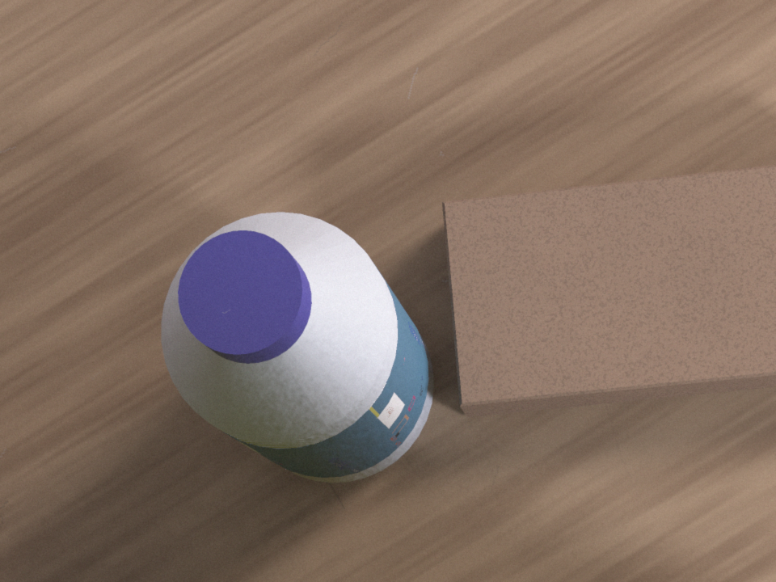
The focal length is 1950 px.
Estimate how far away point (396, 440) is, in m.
0.567
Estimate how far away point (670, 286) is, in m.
0.566
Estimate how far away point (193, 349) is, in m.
0.486
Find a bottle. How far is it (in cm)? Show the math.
Position in the image: (297, 347)
Opposite edges: (201, 415), (390, 289)
Apparent size = √((390 − 201)² + (415 − 289)²) = 227 px
Actual size ≈ 5.8 cm
Distance from the camera = focal length × actual size ÷ apparent size = 1950 × 5.8 ÷ 227 = 49.8 cm
